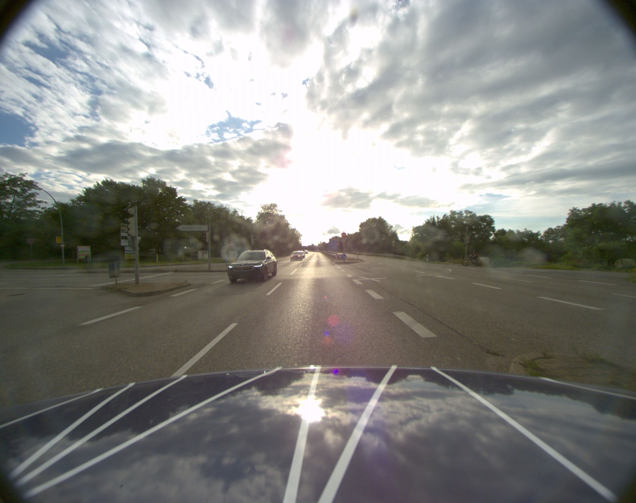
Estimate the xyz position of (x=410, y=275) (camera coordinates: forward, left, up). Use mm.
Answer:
(14060, -5728, -1356)

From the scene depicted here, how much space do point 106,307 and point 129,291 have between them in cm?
241

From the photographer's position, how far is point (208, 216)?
59441 millimetres

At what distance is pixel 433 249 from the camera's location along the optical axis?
35.4 m

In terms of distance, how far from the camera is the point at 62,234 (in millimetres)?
27185

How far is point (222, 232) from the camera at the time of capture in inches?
2463

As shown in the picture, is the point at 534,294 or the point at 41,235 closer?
the point at 534,294

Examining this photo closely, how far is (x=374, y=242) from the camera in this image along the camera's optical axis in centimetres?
6736

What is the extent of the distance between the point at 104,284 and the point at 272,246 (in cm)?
5026

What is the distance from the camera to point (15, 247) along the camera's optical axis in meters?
33.1

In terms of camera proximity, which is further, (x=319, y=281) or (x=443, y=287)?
(x=319, y=281)

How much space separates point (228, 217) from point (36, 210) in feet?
126

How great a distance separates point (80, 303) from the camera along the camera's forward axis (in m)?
8.08

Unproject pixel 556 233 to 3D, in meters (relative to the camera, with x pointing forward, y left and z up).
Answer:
(75.00, -79.70, 6.91)

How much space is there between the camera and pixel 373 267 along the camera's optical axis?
20811 mm

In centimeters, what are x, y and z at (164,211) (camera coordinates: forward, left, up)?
(3643, 2522, 696)

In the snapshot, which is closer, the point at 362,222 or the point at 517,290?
the point at 517,290

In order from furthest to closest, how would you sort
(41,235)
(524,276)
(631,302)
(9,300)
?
(41,235), (524,276), (9,300), (631,302)

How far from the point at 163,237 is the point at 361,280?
3530 centimetres

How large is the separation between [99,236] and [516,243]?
94.9m

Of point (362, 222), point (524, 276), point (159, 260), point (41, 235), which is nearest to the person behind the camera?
point (524, 276)

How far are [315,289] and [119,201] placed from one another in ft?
113

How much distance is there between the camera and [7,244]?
3179 cm
